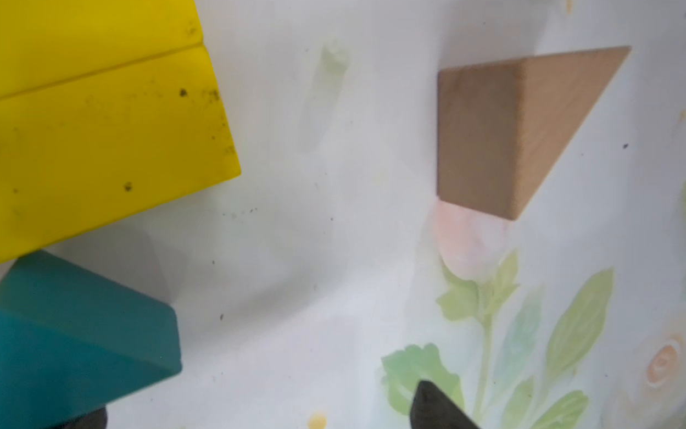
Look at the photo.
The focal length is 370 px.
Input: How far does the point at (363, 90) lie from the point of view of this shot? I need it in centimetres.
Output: I'd estimate 12 cm.
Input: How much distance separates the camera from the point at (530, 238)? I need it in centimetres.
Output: Maybe 17 cm.
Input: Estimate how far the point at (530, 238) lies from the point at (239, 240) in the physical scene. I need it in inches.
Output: 5 in
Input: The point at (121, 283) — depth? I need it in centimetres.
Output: It's roughly 9 cm from the lens.
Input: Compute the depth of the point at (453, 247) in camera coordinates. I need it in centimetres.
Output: Around 15 cm.
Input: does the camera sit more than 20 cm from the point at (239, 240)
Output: No.
